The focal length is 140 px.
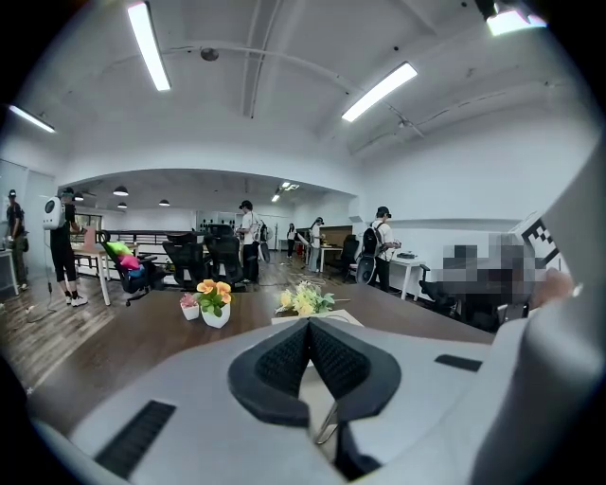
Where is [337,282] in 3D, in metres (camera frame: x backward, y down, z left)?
(-3.110, 0.869, -0.724)

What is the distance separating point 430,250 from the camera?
75.47 inches

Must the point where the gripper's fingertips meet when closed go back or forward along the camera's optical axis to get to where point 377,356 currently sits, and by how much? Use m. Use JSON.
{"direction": "back", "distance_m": 0.051}

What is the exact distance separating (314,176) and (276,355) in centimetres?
311.9

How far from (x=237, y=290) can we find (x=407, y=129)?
397.7 cm

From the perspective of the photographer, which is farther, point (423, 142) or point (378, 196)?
point (378, 196)

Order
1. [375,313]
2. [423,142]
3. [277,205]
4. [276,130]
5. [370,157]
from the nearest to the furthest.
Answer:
[375,313], [423,142], [276,130], [370,157], [277,205]

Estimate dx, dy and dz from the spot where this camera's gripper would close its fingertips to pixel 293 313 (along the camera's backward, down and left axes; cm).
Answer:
(-37.1, 19.4, 5.2)

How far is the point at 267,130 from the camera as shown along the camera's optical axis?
7.754ft

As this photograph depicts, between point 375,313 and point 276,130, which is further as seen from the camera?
point 276,130

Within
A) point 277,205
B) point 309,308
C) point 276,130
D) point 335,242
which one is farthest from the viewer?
point 277,205

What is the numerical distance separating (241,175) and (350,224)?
286.7cm

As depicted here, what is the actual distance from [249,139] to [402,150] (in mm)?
2964

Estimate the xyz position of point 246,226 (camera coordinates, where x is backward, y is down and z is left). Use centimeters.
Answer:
(-256.3, -33.0, 110.8)

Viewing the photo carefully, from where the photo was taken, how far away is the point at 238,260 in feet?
5.758

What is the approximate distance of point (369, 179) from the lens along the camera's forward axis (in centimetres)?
299.9

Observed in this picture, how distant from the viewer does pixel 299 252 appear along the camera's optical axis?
6.411 m

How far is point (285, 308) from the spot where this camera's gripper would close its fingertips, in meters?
0.414

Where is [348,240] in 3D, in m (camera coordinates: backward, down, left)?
(-3.527, -0.106, -1.105)

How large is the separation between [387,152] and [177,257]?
13.170 feet

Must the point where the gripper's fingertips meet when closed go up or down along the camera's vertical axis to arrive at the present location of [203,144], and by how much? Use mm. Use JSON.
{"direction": "up", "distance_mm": 1891}

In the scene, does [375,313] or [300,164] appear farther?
[300,164]

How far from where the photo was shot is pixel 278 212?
5.327 m

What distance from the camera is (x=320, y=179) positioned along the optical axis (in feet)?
9.372

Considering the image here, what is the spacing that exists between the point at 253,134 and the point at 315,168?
1.444 metres

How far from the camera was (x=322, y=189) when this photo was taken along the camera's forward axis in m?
3.178

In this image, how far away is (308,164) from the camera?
2.735 metres
